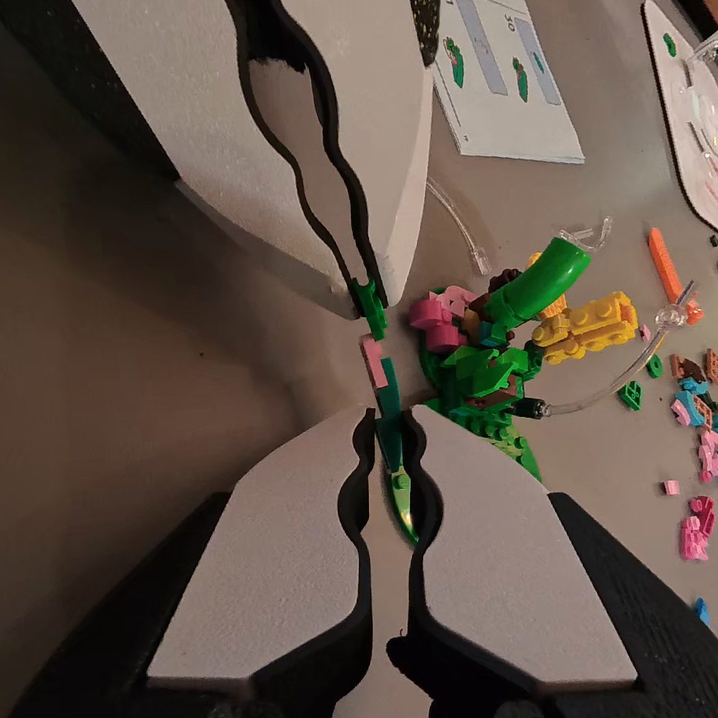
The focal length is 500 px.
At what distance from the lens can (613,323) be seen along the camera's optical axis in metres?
0.17

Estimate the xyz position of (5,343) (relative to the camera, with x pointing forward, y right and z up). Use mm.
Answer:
(122, -80, 2)

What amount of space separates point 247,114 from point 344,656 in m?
0.11

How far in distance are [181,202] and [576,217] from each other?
0.23 metres

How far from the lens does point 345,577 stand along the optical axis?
7.3 centimetres

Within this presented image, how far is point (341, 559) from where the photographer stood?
0.252 ft

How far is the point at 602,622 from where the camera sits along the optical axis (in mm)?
63

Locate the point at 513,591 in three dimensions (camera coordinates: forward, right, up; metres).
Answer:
(0.069, 0.023, -0.035)

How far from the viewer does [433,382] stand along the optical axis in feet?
0.62

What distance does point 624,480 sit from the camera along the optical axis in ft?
0.82

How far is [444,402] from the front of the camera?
185 mm

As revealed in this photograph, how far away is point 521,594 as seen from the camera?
6.9 centimetres

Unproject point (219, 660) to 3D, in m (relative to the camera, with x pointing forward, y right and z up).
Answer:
(0.062, -0.018, -0.040)

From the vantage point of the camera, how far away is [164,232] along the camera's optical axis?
0.509ft

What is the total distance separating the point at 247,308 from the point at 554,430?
15.1 cm
